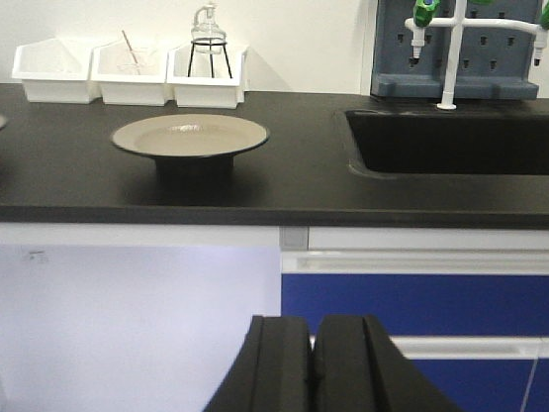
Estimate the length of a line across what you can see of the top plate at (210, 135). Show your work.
True span: about 22.0 cm
Opposite edges: (113, 135), (267, 135)
Span in pixels = 267 - 113 = 154 px
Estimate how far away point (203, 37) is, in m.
1.103
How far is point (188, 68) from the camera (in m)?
1.139
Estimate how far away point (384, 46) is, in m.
1.235
